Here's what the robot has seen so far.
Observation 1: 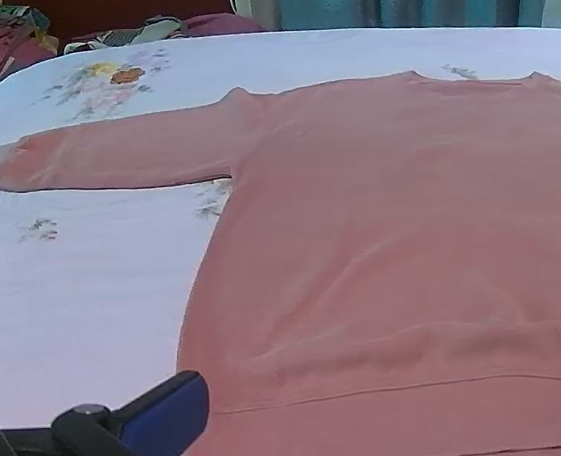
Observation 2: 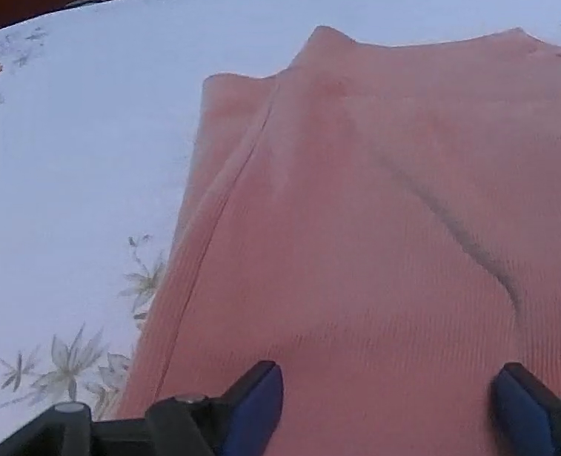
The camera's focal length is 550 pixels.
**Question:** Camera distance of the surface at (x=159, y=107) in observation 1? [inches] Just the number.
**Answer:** 28.7

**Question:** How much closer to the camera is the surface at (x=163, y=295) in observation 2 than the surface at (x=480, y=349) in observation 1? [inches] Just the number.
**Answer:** 6.2

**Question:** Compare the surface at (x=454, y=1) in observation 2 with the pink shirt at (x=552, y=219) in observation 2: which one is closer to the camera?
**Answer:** pink shirt at (x=552, y=219) in observation 2

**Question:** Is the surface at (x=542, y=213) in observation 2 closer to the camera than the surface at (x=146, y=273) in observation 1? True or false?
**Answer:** true

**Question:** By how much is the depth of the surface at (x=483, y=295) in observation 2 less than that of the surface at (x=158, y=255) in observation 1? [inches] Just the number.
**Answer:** 12.4

